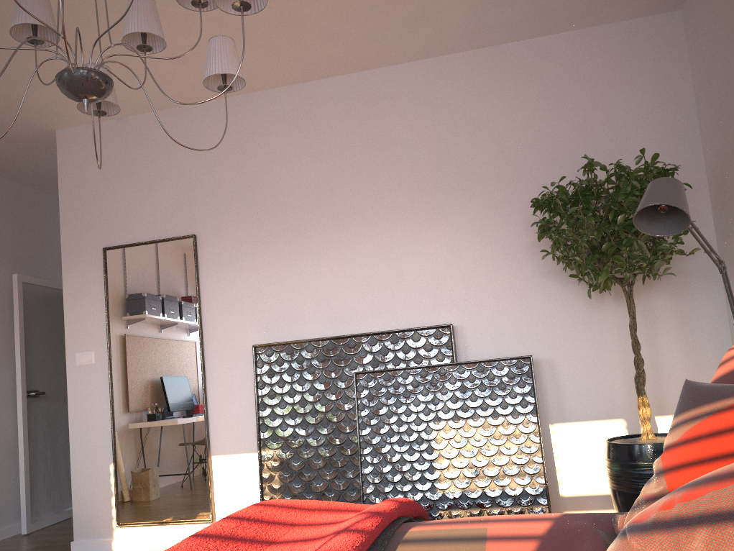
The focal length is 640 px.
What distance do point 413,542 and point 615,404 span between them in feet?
7.70

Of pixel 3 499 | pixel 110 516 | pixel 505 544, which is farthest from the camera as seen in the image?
pixel 3 499

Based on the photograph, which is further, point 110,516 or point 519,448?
point 110,516

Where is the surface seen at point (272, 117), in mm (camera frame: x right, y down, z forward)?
(-617, -1030, 4231)

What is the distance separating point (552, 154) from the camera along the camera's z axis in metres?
3.81

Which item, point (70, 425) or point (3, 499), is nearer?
point (70, 425)

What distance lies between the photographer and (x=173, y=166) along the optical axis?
4340mm

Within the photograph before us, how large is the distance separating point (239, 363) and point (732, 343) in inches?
114

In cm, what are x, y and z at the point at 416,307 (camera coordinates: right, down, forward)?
(30, 20, 386)

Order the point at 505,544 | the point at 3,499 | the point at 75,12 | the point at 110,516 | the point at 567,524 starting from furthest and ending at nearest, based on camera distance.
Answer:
the point at 3,499 → the point at 110,516 → the point at 75,12 → the point at 567,524 → the point at 505,544

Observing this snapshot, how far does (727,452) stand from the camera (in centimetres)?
138

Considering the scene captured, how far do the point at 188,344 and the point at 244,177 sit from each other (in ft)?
3.79

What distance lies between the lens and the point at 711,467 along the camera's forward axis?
139cm

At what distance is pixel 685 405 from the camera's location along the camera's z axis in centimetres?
167

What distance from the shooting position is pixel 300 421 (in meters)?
3.80

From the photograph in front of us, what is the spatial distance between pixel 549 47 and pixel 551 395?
6.80ft

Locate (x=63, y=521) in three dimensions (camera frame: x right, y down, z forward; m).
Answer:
(-2.58, 2.09, 5.32)

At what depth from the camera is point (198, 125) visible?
14.2 feet

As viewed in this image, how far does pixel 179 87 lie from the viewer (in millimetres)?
4121

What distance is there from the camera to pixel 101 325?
4.30 meters

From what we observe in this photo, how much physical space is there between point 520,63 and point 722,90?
1146 millimetres

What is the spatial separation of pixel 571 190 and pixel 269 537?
98.5 inches

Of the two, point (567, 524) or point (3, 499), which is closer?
point (567, 524)
